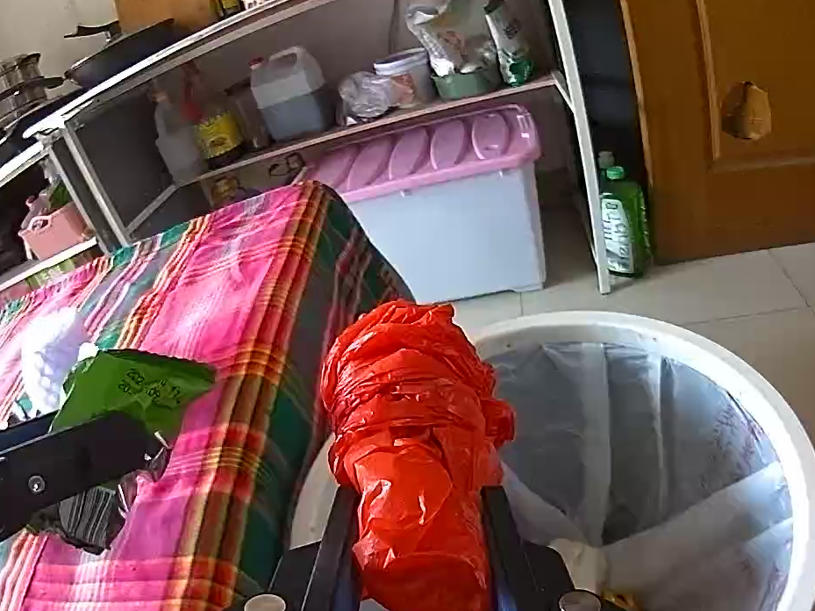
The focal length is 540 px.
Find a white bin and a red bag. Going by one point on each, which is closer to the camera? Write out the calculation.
White bin: at (752, 403), depth ≈ 22.5 cm
Red bag: at (420, 427), depth ≈ 12.4 cm
Comparison: 12.4 < 22.5
Closer: red bag
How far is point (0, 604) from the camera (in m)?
0.20
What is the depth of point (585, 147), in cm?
86.2
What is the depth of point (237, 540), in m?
0.21
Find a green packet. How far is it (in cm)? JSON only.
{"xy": [153, 387], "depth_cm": 15.8}
